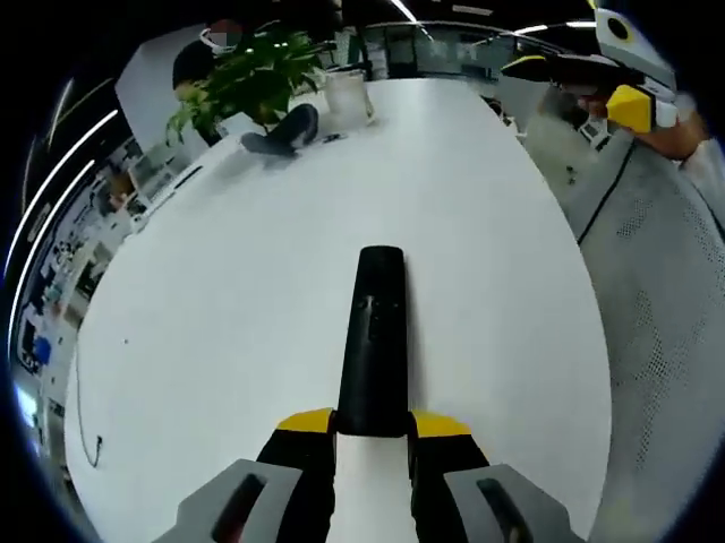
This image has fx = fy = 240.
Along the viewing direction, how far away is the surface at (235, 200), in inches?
~13.6 in
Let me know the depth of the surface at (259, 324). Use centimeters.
~20.1 cm
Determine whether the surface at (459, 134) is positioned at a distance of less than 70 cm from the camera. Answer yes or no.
yes
